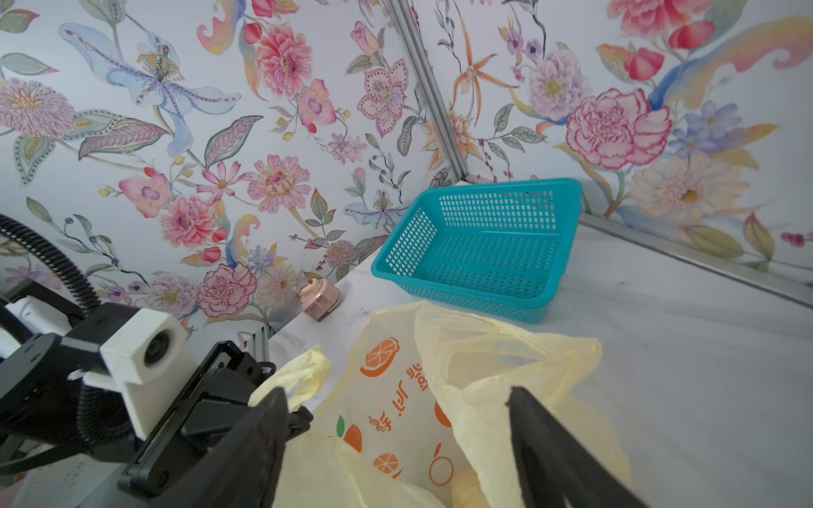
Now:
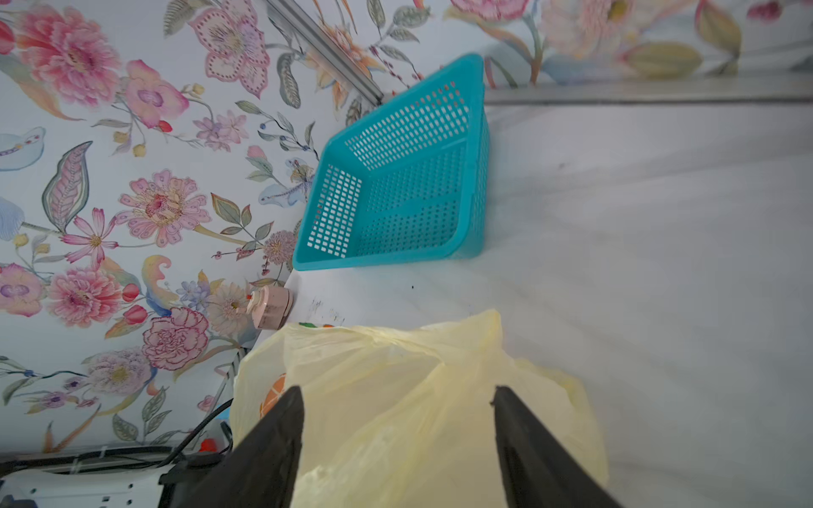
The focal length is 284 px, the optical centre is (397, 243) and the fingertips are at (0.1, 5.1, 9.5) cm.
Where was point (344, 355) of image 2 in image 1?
[476, 333]
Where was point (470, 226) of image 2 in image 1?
[555, 294]
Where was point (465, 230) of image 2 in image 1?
[550, 296]
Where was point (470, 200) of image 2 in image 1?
[558, 276]
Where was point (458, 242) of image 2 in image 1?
[544, 302]
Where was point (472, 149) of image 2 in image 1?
[566, 243]
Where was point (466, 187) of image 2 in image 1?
[557, 267]
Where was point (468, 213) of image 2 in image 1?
[555, 285]
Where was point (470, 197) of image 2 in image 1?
[559, 274]
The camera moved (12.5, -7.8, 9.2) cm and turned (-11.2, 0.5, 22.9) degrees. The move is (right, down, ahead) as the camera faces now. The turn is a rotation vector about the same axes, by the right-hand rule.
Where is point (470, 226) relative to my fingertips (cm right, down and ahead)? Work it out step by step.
In image 1: (555, 294)
Lens distortion: small
With the camera's turn undone = (555, 294) rotated by (11.2, -0.5, -22.9) degrees = (549, 175)
Shift in x = 549 - 470 = 79 px
Pixels from centre = 549 - 397 = 152 px
Depth = (focal length × move right - pixels from centre × move ahead) / shift = (284 × 12.5 - 152 × 9.2) / 79 = (3550 - 1398.4) / 79 = 2151.6 / 79 = 27.2 cm
Right of the camera = (x - centre x) × depth / focal length = (470 - 397) × 27.2 / 284 = 7.0 cm
Down from the camera = (y - centre y) × depth / focal length = (226 - 243) × 27.2 / 284 = -1.6 cm
From the fingertips = (right, down, depth) - fingertips = (7.0, -1.6, 27.2) - (0.1, 5.1, 9.5) = (6.9, -6.7, 17.7) cm
Is that point where the fingertips would close? no
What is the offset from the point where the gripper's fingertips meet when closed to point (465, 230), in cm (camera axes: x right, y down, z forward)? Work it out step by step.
In image 1: (550, 296)
Lens distortion: small
With the camera's turn undone = (550, 296) rotated by (11.2, -0.5, -22.9) degrees = (545, 178)
Shift in x = 545 - 465 = 80 px
Pixels from centre = 545 - 397 = 148 px
Depth = (focal length × move right - pixels from centre × move ahead) / shift = (284 × 12.5 - 148 × 9.2) / 80 = (3550 - 1361.6) / 80 = 2188.4 / 80 = 27.4 cm
Right of the camera = (x - centre x) × depth / focal length = (465 - 397) × 27.4 / 284 = 6.6 cm
Down from the camera = (y - centre y) × depth / focal length = (230 - 243) × 27.4 / 284 = -1.3 cm
From the fingertips = (right, down, depth) - fingertips = (6.6, -1.3, 27.4) - (0.1, 5.1, 9.5) = (6.5, -6.4, 17.9) cm
Is that point where the fingertips would close? no
